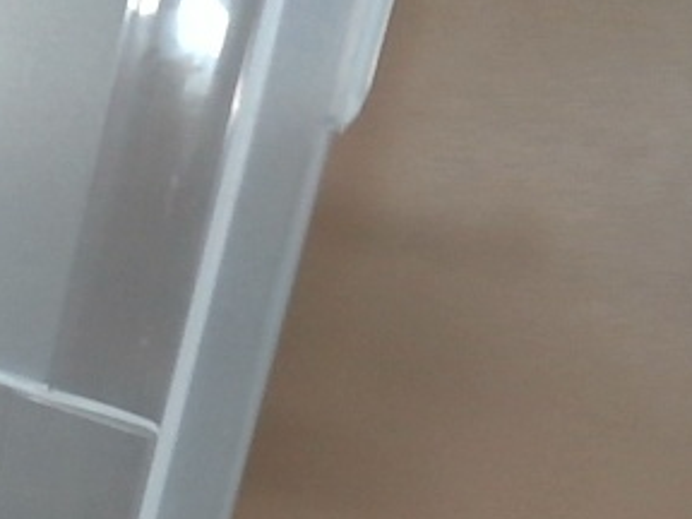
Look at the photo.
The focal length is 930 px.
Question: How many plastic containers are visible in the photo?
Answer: There is one plastic container in view.

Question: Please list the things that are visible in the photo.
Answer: A translucent plastic container and a brown surface

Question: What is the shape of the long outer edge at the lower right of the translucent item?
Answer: Mostly straight

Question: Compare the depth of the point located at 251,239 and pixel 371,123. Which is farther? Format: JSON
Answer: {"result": "pixel 371,123"}

